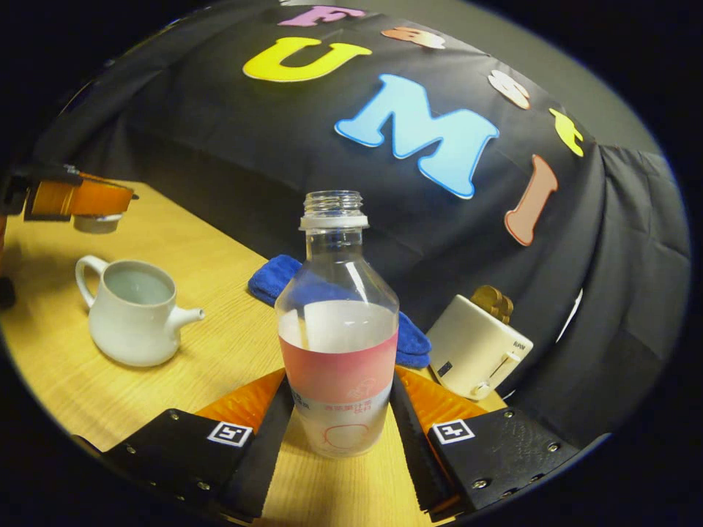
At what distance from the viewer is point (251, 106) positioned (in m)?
0.410

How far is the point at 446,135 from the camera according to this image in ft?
1.514

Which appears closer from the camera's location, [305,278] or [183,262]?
[305,278]

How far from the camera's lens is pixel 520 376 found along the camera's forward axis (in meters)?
0.550

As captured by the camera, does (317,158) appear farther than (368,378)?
Yes

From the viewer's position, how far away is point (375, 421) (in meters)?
0.099

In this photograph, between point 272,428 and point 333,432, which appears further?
point 333,432

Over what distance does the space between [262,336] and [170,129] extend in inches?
25.50

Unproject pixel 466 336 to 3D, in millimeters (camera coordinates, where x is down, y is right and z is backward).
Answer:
(138, 196, -342)

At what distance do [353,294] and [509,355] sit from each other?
1.124 ft

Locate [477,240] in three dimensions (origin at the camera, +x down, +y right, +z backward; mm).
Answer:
(-66, 311, -508)

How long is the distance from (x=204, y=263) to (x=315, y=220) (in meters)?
0.344

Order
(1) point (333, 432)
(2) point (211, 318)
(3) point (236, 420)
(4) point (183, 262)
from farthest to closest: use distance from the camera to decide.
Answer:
(4) point (183, 262) > (2) point (211, 318) > (1) point (333, 432) > (3) point (236, 420)

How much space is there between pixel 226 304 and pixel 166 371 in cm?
15.5

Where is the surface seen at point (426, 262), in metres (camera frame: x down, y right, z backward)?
(-0.003, 0.171, -0.507)

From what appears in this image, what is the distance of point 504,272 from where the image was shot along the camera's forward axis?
1.739 ft

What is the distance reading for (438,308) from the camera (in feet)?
1.738

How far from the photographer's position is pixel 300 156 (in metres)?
0.446

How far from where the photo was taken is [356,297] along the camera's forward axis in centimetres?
8.5

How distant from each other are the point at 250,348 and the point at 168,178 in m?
0.570

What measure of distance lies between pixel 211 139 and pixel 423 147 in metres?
0.523

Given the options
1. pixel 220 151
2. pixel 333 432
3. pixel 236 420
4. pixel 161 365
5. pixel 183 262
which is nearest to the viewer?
pixel 236 420

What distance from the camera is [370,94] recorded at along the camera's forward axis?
427 mm
